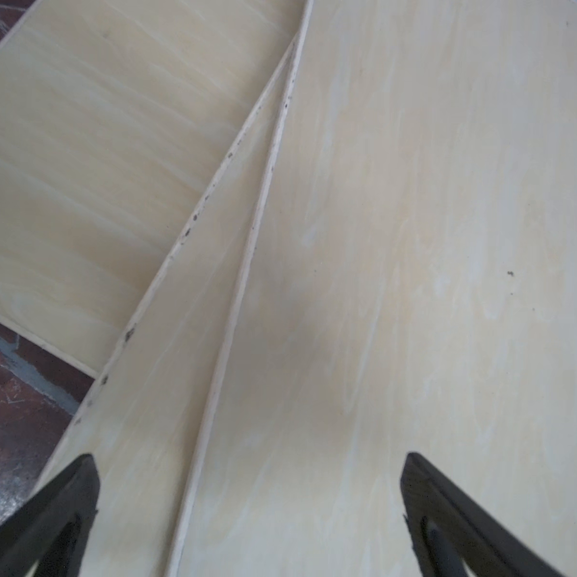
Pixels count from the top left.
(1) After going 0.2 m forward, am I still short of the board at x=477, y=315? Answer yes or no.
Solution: no
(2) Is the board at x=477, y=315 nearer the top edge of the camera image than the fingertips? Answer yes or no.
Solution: yes
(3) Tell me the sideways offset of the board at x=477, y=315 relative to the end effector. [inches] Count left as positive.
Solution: -4.4
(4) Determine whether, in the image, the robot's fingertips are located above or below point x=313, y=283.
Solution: below
